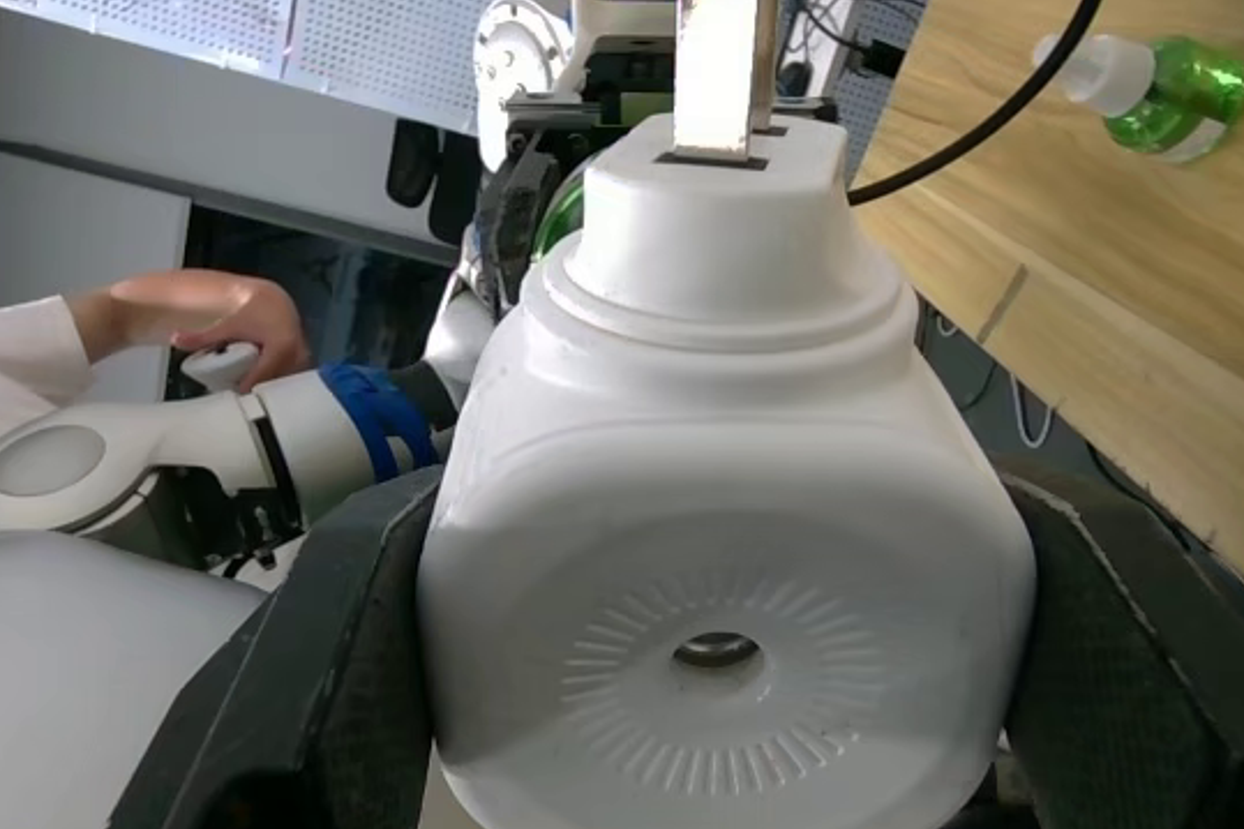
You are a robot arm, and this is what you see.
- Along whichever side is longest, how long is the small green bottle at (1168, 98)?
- Around 6.7 centimeters.
